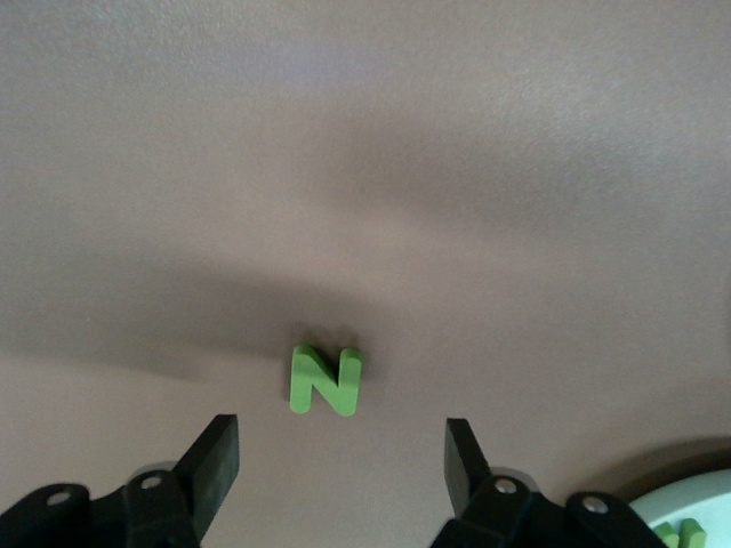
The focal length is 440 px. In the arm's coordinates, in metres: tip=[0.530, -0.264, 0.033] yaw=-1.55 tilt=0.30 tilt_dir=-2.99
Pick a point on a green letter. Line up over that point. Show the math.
Green letter: at (311, 371)
Spot straight below the gripper: (342, 392)
Offset right in the image ~ -0.013 m
Offset up in the image ~ 0.011 m
Image right, in the arm's axes = (cos(yaw), sin(yaw)) = (cos(-1.55), sin(-1.55)) = (0.021, -1.000)
Image up, in the arm's axes = (-sin(yaw), cos(yaw)) = (1.000, 0.021)
Move = offset right * image right + offset up * image up = -0.013 * (0.021, -1.000) + 0.011 * (1.000, 0.021) = (0.011, 0.013) m
New position = tip + move = (0.530, -0.264) + (0.011, 0.013) = (0.541, -0.251) m
Length of the move = sqrt(0.011**2 + 0.013**2) = 0.017 m
Lined up to begin with (within 0.02 m)? 0.017 < 0.02, so yes
